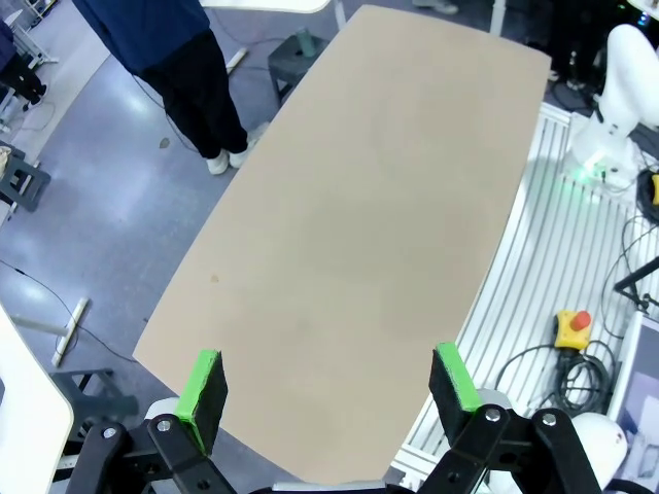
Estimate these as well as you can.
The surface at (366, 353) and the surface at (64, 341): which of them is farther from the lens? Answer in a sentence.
The surface at (64, 341) is the more distant one.
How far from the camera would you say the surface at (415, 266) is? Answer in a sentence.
Its depth is about 0.71m.
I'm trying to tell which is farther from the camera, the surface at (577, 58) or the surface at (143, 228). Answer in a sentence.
It would be the surface at (143, 228).
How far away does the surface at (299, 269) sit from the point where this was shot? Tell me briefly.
Estimated at 0.76m.
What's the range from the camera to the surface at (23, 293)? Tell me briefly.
About 2.09m from the camera.
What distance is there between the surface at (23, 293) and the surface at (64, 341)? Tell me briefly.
Just about 0.75m.
